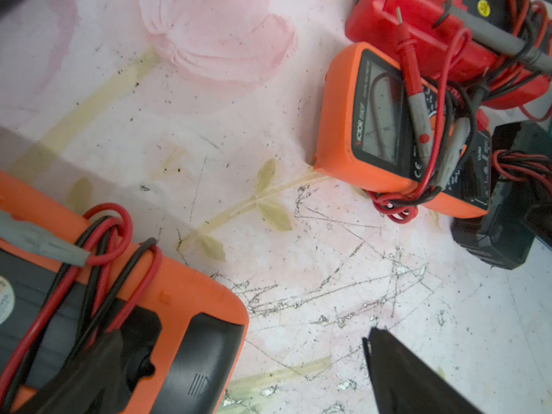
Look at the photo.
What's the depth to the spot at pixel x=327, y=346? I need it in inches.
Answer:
8.0 in from the camera.
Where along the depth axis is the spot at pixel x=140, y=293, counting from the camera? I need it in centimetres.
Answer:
10.0 cm.
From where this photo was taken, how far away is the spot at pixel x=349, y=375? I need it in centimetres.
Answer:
About 21.2 cm from the camera.
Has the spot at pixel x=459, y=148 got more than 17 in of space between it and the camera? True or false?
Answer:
false
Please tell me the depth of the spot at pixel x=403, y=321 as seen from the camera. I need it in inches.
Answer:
I'd estimate 9.4 in.
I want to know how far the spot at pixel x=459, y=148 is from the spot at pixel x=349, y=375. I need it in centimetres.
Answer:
17.2 cm or so.
